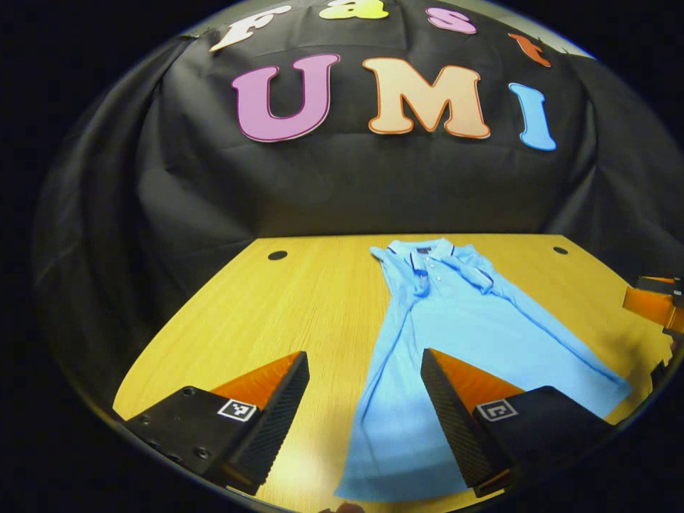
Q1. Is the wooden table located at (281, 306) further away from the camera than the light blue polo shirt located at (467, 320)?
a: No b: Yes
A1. b

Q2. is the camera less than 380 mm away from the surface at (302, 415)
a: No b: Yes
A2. b

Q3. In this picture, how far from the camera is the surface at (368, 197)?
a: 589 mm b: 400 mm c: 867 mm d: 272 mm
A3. a

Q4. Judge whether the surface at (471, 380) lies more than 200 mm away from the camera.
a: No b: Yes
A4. a

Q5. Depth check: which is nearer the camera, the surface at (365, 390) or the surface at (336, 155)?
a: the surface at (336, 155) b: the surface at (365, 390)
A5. b

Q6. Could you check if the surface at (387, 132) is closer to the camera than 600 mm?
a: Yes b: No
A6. a

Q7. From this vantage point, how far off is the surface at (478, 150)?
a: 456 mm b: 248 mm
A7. a

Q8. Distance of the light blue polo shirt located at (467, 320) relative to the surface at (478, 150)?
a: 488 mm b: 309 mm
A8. a

